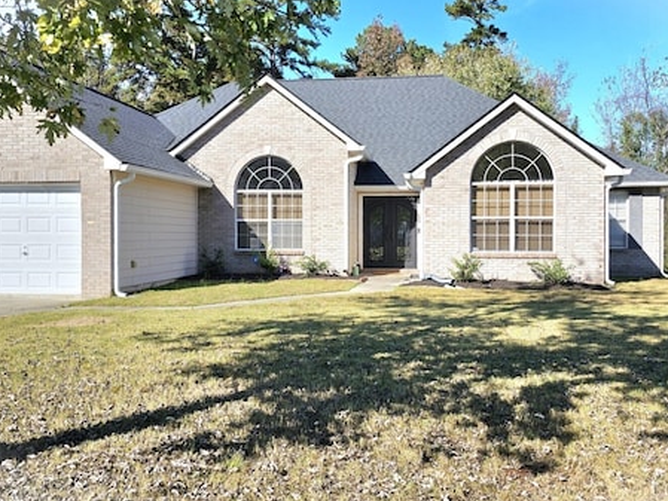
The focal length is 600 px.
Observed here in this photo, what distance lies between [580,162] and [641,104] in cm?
1982

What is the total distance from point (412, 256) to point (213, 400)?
1477 centimetres

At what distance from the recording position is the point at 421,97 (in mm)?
22287

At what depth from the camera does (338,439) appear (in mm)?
4616

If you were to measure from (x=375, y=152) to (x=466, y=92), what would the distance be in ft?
15.6

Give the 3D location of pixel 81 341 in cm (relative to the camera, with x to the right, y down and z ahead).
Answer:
(-357, 128, 853)

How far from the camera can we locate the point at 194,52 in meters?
4.79

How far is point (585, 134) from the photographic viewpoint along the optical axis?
34.2 meters

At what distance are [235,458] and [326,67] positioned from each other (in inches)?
1611

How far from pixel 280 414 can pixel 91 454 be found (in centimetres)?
154

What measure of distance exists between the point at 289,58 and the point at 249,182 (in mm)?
25234

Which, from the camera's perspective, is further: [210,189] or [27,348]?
[210,189]

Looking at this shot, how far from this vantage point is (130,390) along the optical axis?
5988mm

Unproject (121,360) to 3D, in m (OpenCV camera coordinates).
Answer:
(-2.57, 1.33, 7.28)

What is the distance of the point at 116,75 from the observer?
36256mm

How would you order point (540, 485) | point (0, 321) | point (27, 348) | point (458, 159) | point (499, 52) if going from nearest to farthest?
point (540, 485), point (27, 348), point (0, 321), point (458, 159), point (499, 52)

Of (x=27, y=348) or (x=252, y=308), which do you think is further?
(x=252, y=308)

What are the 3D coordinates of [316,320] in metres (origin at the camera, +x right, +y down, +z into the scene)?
(-0.31, 1.22, 10.43)

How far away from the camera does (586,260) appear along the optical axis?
15785 millimetres

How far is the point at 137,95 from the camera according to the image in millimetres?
38305

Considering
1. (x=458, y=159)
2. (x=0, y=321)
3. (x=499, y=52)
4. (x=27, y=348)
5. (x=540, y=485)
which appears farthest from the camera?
(x=499, y=52)

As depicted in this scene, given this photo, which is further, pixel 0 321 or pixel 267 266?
pixel 267 266

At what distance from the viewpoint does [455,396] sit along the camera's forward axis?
5.68m
